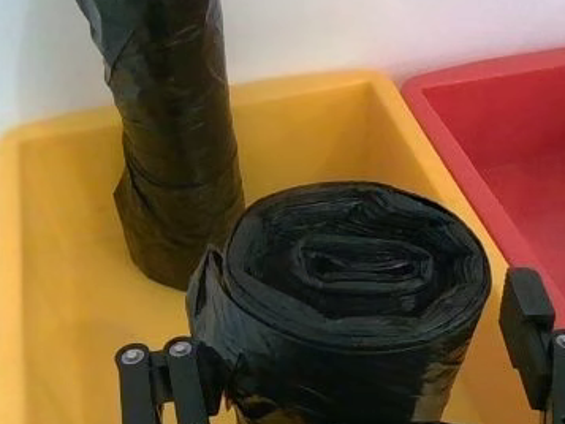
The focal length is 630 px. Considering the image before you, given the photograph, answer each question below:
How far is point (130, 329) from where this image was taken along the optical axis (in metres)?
0.299

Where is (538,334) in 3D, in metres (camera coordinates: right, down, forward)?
(0.064, 0.031, 0.149)

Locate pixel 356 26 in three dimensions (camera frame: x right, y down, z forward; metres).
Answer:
(0.036, -0.089, 0.299)

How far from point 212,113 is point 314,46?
2.89 inches

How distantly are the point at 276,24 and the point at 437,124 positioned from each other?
0.292 ft

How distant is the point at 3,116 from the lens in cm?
29.6

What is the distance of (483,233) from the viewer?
0.246 meters

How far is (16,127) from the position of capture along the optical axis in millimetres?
301

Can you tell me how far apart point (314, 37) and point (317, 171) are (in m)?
0.077

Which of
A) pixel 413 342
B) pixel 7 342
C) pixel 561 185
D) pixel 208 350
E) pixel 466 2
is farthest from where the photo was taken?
pixel 561 185

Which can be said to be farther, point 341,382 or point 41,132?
point 41,132

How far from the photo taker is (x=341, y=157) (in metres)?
0.344

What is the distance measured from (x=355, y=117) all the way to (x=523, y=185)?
112 millimetres

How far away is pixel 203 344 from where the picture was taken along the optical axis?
15.4 centimetres

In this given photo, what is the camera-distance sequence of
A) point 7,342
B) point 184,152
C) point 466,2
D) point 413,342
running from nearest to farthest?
point 413,342, point 7,342, point 184,152, point 466,2

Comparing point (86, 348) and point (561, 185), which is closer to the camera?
point (86, 348)

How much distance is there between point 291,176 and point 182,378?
0.208 m

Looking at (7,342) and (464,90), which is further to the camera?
(464,90)

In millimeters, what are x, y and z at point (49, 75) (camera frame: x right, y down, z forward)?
(-101, -60, 287)

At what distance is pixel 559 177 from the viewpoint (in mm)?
363

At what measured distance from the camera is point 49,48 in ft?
0.910

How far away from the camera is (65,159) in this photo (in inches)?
12.05
